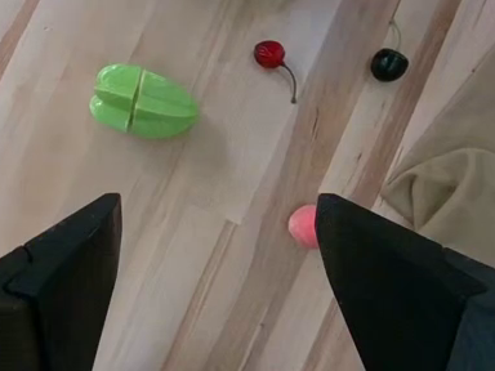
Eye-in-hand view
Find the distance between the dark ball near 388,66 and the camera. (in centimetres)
roughly 31.2 centimetres
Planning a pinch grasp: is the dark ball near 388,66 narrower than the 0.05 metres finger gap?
yep
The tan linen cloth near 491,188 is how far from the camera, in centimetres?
roughly 30.7 centimetres
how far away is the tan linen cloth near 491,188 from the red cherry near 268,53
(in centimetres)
roughly 19.4 centimetres
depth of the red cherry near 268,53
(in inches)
roughly 12.5 inches
